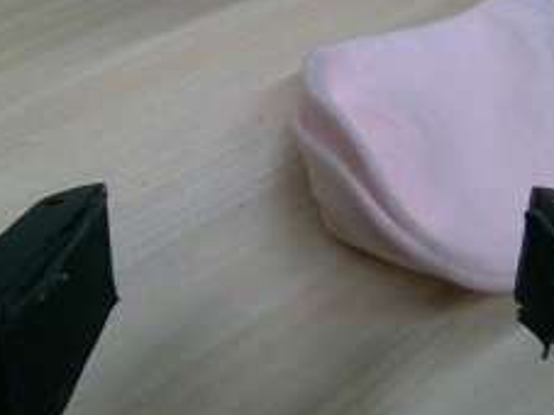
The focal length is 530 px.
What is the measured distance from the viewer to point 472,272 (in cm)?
12.1

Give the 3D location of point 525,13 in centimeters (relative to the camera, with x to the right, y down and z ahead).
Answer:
(7.9, -6.1, 16.6)

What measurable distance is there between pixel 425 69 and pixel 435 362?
7.7 cm

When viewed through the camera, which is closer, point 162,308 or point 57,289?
point 57,289

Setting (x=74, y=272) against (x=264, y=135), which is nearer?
(x=74, y=272)

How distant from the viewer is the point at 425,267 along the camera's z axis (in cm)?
12.2

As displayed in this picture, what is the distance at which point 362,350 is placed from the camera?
0.416 ft

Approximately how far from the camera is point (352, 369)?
0.408ft

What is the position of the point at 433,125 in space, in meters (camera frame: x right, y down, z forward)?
(0.040, -0.021, 0.136)

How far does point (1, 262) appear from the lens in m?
0.068

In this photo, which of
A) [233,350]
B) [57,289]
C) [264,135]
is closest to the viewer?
[57,289]

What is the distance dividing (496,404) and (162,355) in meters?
0.078

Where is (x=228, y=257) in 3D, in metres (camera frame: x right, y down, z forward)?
(-0.012, 0.012, 0.133)

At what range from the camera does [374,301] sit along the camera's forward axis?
0.133 metres

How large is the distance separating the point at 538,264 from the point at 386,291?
49mm

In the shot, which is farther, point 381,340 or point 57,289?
point 381,340

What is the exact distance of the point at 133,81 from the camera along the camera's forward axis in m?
0.153

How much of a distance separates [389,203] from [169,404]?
0.209 ft

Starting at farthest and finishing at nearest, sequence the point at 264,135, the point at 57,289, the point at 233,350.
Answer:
1. the point at 264,135
2. the point at 233,350
3. the point at 57,289

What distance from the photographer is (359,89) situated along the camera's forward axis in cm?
13.1

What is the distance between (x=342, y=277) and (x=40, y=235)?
80 mm

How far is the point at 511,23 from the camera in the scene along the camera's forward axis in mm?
163

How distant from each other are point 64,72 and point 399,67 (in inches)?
3.72
